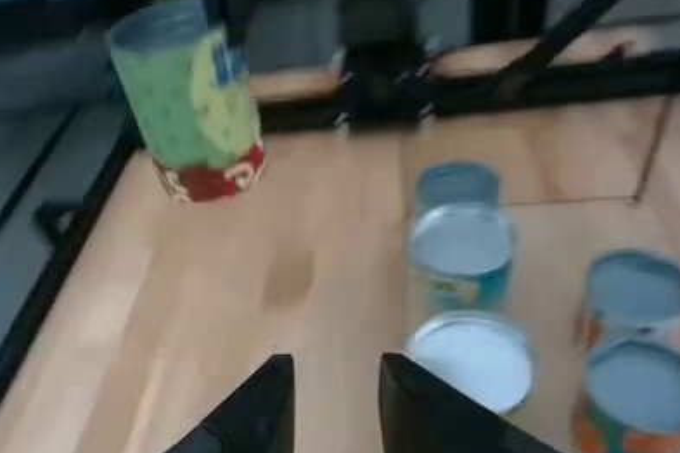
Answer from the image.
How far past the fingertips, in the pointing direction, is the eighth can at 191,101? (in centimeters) I'd say 15.1 cm.
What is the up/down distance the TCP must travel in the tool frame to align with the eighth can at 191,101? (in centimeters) Offset is 4.5 cm up.
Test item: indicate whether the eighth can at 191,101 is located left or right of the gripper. The answer is left.
